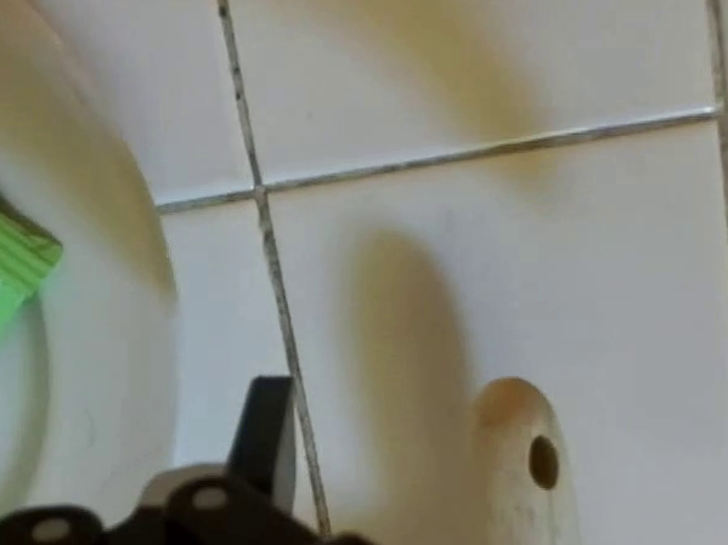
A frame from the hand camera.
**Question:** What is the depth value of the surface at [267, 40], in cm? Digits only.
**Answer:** 20.1

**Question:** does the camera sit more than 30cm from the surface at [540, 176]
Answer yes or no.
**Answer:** no

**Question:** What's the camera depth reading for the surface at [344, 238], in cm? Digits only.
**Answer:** 20.5

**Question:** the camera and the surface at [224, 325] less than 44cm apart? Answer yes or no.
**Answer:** yes

